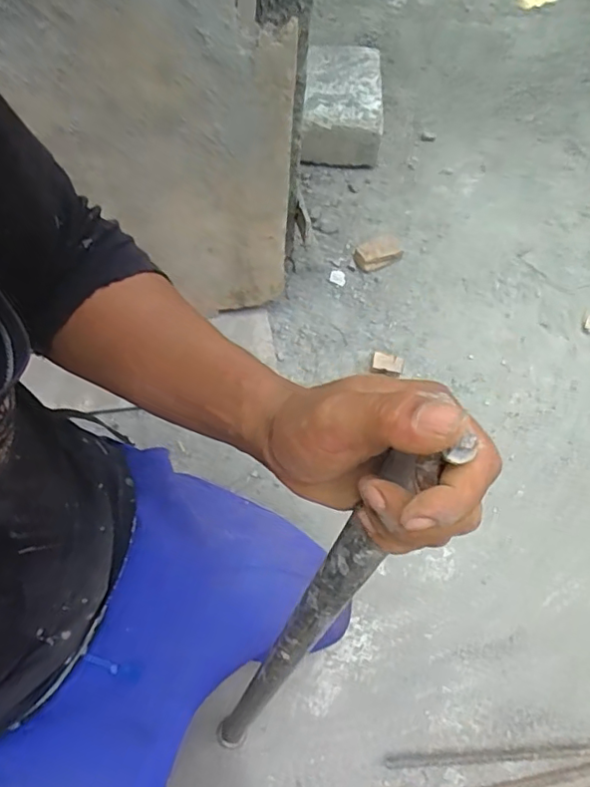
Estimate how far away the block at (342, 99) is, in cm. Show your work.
Opposite edges: (348, 45), (339, 167)
Actual span ≈ 27.8 cm
Apparent span = √((348 − 339)² + (167 − 45)²) = 122 px
Focal length ≈ 580 px
Distance = focal length × actual span / apparent span = 580 × 27.8 / 122 = 132.2 cm
